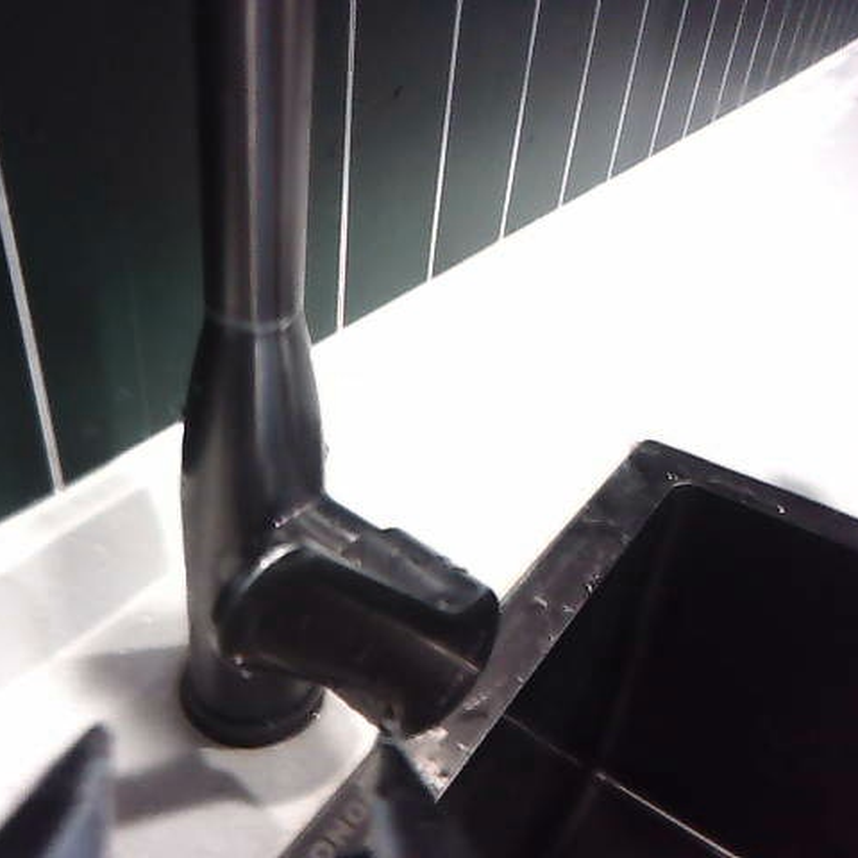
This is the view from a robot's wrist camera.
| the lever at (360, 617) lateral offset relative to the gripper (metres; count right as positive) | +0.016 |
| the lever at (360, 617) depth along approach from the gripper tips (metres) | 0.045 |
